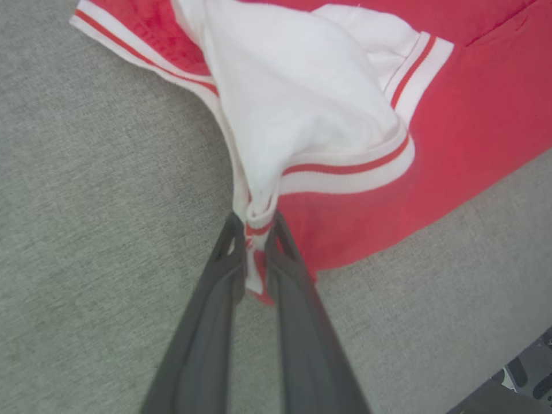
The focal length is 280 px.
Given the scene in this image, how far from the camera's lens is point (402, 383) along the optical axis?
16.1 cm

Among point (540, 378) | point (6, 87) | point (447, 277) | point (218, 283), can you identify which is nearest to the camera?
point (218, 283)

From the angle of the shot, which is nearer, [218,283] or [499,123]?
[218,283]

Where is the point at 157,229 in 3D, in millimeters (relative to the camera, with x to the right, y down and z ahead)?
(-55, 10, 129)

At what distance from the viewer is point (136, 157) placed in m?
0.13

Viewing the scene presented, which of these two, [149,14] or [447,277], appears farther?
[447,277]

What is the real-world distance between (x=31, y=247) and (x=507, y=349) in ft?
0.90

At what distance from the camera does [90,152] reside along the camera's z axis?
0.13 metres

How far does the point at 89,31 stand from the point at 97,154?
0.201 ft

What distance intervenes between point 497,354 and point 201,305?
8.04 inches

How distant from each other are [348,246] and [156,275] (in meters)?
0.09

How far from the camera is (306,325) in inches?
2.54

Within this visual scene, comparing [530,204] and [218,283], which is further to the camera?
[530,204]

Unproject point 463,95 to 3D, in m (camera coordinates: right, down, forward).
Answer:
(0.107, -0.064, 0.159)

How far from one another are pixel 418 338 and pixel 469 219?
0.242ft

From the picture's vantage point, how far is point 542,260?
0.591 ft

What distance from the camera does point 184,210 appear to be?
0.13 meters

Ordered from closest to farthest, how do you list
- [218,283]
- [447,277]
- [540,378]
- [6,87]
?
1. [218,283]
2. [6,87]
3. [447,277]
4. [540,378]

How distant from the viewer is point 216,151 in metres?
0.14

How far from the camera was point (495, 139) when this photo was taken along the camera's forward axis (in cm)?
16.4

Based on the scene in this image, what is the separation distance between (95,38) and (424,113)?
0.17 meters

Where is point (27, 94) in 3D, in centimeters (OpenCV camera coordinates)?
(-11.8, -5.3, 12.4)

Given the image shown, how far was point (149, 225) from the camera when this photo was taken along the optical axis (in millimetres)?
129
